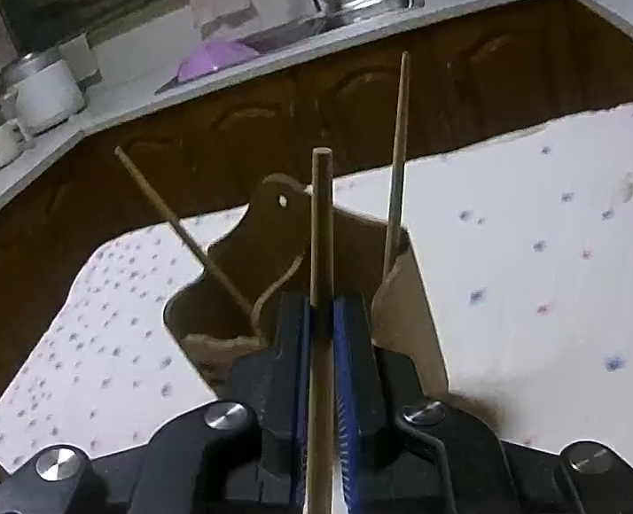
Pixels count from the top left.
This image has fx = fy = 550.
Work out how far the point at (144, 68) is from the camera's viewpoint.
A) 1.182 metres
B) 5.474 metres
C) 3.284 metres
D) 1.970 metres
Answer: D) 1.970 metres
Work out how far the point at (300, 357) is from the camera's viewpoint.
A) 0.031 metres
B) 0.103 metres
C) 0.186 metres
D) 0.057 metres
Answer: B) 0.103 metres
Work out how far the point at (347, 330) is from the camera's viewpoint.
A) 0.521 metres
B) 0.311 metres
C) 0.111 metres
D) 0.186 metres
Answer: C) 0.111 metres
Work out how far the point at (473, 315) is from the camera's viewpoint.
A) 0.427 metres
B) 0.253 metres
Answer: A) 0.427 metres
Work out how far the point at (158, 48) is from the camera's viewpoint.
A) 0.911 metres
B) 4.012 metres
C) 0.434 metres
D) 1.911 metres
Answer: D) 1.911 metres
